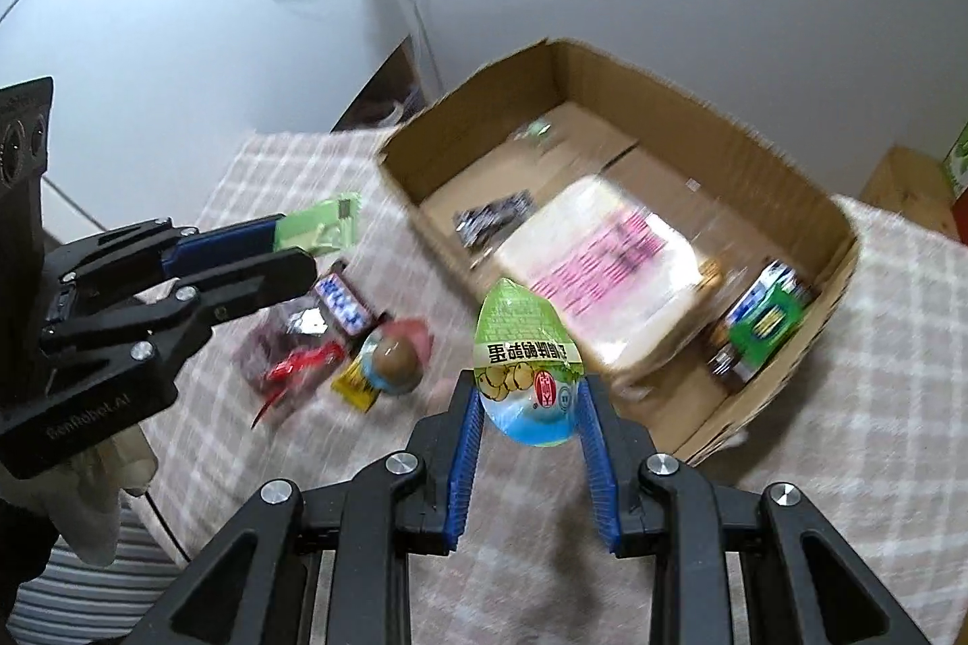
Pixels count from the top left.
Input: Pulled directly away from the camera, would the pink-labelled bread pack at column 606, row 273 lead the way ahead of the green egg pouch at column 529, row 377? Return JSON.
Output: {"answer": "yes"}
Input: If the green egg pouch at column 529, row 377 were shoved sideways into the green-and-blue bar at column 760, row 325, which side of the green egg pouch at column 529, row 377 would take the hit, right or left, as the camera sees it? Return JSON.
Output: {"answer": "right"}
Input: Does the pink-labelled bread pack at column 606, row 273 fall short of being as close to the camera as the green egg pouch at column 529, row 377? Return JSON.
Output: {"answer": "yes"}
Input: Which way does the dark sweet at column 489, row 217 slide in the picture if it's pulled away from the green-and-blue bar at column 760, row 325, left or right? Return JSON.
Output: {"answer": "left"}
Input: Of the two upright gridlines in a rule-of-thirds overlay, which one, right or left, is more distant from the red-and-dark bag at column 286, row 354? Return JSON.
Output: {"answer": "right"}
